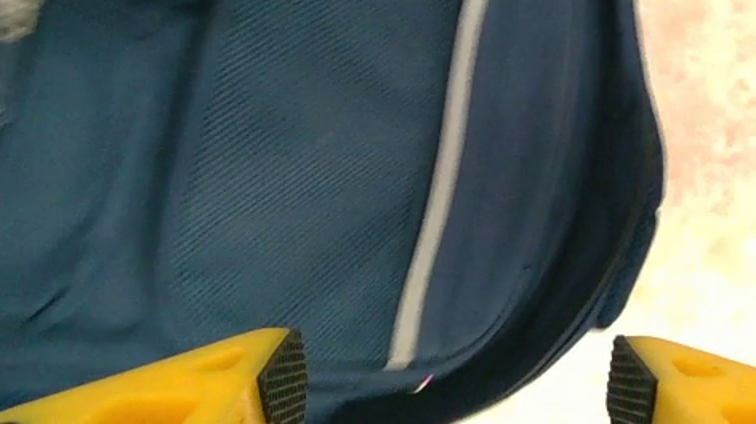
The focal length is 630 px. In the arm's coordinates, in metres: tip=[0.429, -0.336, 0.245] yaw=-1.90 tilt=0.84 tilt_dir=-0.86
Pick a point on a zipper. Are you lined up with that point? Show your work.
Zipper: at (10, 8)
Going straight down, the gripper lands at: (244, 321)
Offset right in the picture ≈ -0.083 m
Offset up in the picture ≈ 0.097 m
Picture right, in the arm's axes = (cos(yaw), sin(yaw)) = (cos(-1.90), sin(-1.90)) = (-0.323, -0.946)
Picture up, in the arm's axes = (-sin(yaw), cos(yaw)) = (0.946, -0.323)
Move = offset right × picture right + offset up × picture up = -0.083 × (-0.323, -0.946) + 0.097 × (0.946, -0.323) = (0.119, 0.047) m
New position = tip + move = (0.429, -0.336) + (0.119, 0.047) = (0.548, -0.289) m
Distance to move = √(0.119² + 0.047²) = 0.128 m
Lined up (within 0.02 m)? 0.128 ≥ 0.02, so no
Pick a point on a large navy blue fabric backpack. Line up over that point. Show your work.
Large navy blue fabric backpack: at (298, 66)
Going straight down, the gripper lands at: (244, 321)
Offset right in the picture ≈ 0.011 m
Offset up in the picture ≈ 0.095 m
Picture right, in the arm's axes = (cos(yaw), sin(yaw)) = (cos(-1.90), sin(-1.90)) = (-0.323, -0.946)
Picture up, in the arm's axes = (-sin(yaw), cos(yaw)) = (0.946, -0.323)
Move = offset right × picture right + offset up × picture up = 0.011 × (-0.323, -0.946) + 0.095 × (0.946, -0.323) = (0.086, -0.041) m
New position = tip + move = (0.429, -0.336) + (0.086, -0.041) = (0.515, -0.377) m
Distance to move = √(0.086² + (-0.041)²) = 0.095 m
Already lined up (within 0.02 m)? 0.095 ≥ 0.02, so no
